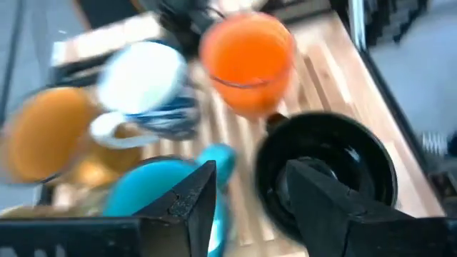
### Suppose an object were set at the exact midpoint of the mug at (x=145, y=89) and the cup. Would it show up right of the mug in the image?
yes

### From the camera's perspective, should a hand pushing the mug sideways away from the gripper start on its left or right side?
right

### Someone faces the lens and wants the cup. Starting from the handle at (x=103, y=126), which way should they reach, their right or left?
left

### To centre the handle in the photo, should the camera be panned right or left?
left

